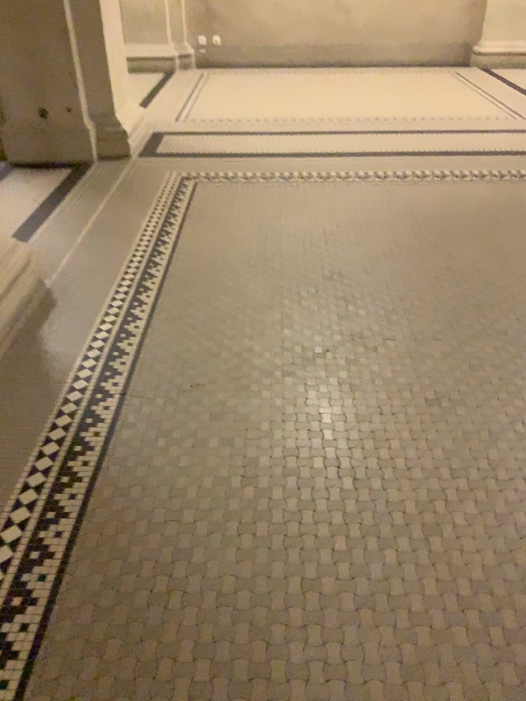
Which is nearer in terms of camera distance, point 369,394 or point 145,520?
point 145,520

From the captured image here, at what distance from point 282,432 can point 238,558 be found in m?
0.47

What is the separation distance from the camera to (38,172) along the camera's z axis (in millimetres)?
4000

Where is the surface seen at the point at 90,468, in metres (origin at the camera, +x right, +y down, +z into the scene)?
(-0.50, 0.36, 1.68)

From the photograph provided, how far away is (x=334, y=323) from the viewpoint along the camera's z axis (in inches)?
91.8

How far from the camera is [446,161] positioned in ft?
13.5

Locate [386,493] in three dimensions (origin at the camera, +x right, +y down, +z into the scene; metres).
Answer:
(0.34, 0.41, 1.59)

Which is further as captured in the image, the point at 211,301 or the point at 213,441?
the point at 211,301

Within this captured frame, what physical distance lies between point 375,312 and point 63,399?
126 cm

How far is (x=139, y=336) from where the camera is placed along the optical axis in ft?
7.42

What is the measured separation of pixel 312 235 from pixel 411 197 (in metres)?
0.87

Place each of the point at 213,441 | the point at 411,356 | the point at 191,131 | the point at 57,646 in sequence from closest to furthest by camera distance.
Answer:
1. the point at 57,646
2. the point at 213,441
3. the point at 411,356
4. the point at 191,131

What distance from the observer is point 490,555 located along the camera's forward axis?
4.66 feet

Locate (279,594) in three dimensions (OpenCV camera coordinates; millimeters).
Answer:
(41, 581, 1340)

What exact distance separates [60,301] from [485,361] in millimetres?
1736

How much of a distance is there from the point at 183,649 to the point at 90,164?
12.0ft

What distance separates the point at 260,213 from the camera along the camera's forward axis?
3311 mm

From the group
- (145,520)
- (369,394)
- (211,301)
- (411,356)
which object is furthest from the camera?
(211,301)

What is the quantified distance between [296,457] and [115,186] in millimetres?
2643

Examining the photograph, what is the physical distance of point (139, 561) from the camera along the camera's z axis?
142 centimetres

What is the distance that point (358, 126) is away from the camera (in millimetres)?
4754

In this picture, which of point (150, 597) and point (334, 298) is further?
point (334, 298)

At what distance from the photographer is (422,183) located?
3.76m
